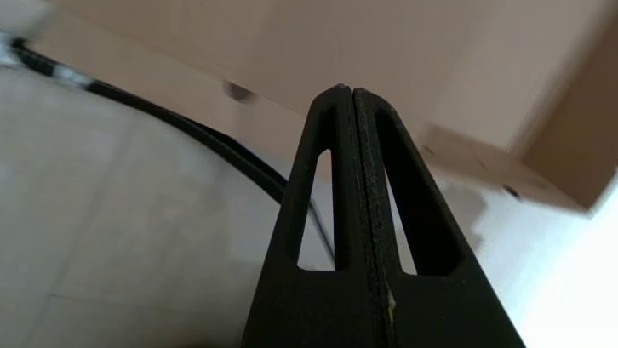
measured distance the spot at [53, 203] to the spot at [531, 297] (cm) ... 76.1
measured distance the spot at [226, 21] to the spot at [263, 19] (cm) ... 3.0
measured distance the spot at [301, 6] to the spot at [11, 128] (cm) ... 26.7
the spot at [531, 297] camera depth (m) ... 0.934
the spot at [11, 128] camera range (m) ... 0.461
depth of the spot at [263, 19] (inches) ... 17.1
